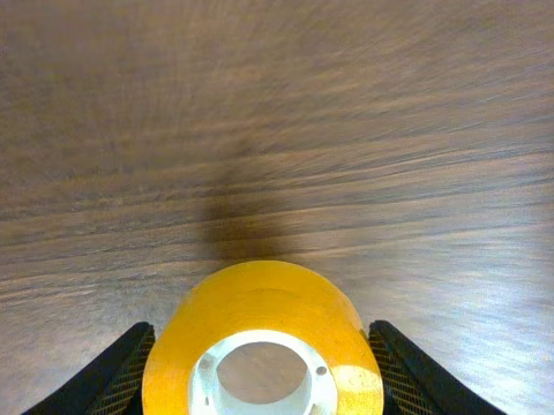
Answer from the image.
What's the z-distance of pixel x=181, y=128 from the camera? Tell me briefly.
Around 11.0 centimeters.
What's the z-distance of pixel x=405, y=39 from the camera? Tell me briefly.
Around 10.7 centimeters.
What's the z-distance of pixel x=232, y=312 from the camera? Tell me briefly.
Around 7.7 centimeters.
What's the z-distance of pixel x=214, y=221 from the camera? Tell me briefly.
Around 11.5 centimeters.
